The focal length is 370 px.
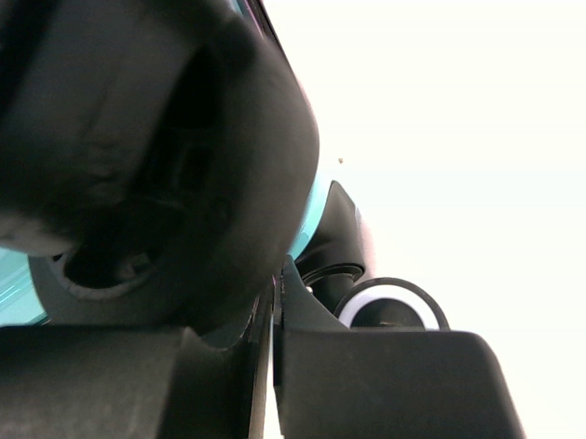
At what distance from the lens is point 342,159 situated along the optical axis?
261 mm

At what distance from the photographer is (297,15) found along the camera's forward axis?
33.8 centimetres

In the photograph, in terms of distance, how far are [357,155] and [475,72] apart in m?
0.093

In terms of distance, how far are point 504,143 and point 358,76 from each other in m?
0.120

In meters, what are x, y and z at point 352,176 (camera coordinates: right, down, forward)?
(0.041, -0.029, 0.252)

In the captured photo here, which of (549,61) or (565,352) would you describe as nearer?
(565,352)

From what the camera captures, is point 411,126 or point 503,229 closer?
point 503,229

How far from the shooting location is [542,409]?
0.162 metres

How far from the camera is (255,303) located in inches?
3.71

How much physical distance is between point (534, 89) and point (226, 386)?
0.248m

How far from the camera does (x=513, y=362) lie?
0.174 m

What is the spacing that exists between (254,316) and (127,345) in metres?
0.054

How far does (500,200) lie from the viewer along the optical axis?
203 millimetres

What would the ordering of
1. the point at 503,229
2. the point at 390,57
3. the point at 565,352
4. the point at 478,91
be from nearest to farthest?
the point at 565,352
the point at 503,229
the point at 478,91
the point at 390,57

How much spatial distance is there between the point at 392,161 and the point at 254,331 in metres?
0.192

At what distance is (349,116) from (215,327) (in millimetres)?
226

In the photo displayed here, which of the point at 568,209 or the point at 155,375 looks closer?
the point at 155,375

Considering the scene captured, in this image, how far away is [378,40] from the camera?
285 mm

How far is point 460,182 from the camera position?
217 millimetres

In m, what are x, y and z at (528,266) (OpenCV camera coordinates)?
(0.121, 0.024, 0.185)

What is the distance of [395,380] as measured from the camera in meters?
0.032

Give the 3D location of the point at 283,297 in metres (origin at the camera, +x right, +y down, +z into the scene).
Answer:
(-0.003, 0.021, 0.098)

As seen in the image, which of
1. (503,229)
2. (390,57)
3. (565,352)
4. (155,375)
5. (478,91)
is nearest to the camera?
(155,375)
